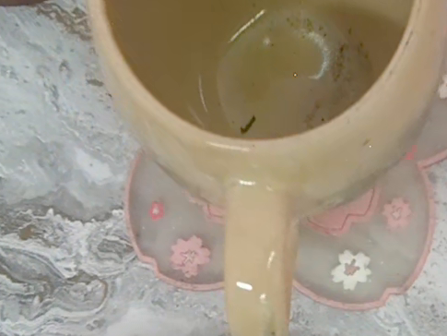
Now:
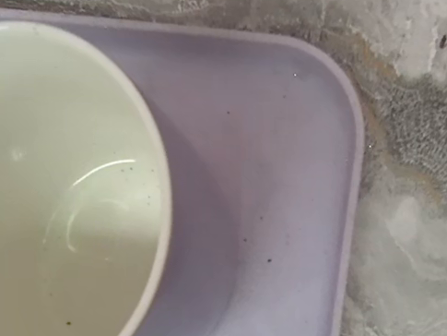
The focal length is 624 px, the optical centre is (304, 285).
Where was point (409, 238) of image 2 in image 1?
out of view
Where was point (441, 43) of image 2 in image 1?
out of view
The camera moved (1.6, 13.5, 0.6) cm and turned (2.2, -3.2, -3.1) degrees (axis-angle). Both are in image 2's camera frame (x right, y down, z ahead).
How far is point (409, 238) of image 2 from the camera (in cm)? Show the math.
In image 1: out of view, so can't triangulate
Estimated depth ≈ 22.1 cm
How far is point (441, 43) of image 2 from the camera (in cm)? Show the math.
In image 1: out of view, so can't triangulate
Estimated depth ≈ 22.5 cm
